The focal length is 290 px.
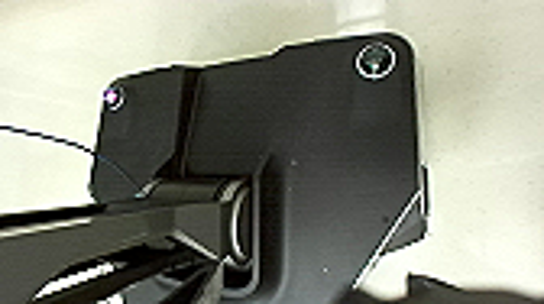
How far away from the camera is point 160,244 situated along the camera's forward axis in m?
0.357

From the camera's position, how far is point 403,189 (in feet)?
1.310

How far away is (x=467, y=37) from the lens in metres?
0.637

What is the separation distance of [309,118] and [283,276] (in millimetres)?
242

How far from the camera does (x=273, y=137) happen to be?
0.472 meters

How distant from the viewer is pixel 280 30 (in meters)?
0.809

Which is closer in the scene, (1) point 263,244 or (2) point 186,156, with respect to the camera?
(1) point 263,244

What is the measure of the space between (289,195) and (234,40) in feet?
1.922

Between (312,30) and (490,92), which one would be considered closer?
(490,92)

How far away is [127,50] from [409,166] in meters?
0.988

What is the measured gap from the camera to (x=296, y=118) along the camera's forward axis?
466mm

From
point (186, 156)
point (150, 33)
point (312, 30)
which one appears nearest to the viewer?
point (186, 156)

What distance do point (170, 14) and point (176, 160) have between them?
62.5 centimetres

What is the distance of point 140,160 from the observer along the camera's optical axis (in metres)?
0.586

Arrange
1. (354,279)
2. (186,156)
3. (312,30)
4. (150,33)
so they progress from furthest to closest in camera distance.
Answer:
1. (150,33)
2. (312,30)
3. (186,156)
4. (354,279)

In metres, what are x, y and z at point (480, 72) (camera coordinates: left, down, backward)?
(-0.447, -0.169, -0.624)

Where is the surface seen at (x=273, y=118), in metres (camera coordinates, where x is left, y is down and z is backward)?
(-0.004, -0.055, -0.479)

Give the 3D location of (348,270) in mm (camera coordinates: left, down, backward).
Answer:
(-106, 163, -403)

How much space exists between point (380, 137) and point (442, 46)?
38.8 cm

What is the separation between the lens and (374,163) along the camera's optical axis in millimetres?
418

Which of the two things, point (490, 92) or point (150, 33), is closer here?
point (490, 92)

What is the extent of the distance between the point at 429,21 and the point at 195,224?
671 mm

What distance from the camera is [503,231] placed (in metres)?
0.589
